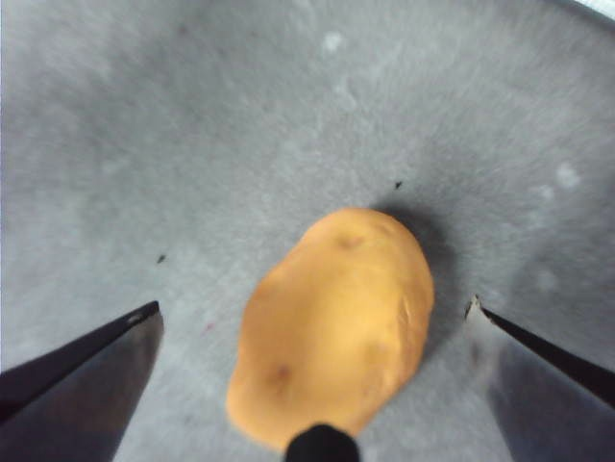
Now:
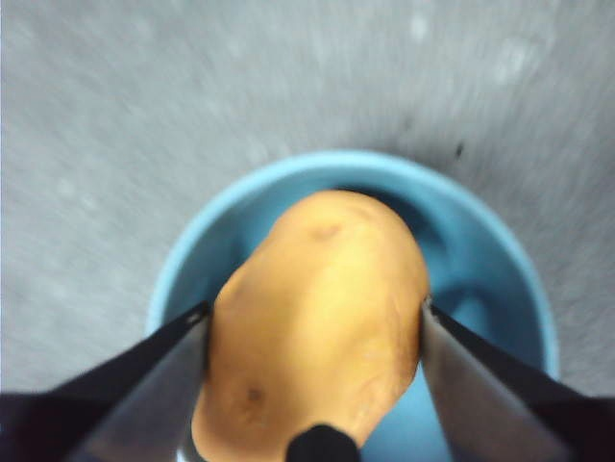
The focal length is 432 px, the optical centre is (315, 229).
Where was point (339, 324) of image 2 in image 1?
moved
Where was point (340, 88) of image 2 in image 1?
out of view
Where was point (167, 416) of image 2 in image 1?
on the gripper
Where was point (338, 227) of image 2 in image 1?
moved
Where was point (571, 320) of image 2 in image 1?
out of view
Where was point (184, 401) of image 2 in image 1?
on the gripper
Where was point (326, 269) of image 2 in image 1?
moved
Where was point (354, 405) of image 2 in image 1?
moved
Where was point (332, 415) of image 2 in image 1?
moved
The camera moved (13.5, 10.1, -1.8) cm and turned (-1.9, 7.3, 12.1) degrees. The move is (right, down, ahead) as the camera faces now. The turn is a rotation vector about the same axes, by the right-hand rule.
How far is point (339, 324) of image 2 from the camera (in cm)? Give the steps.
In image 1: it moved, so can't triangulate
Depth ≈ 10.3 cm
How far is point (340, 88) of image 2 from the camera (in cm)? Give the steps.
In image 1: out of view, so can't triangulate
Depth ≈ 19.1 cm
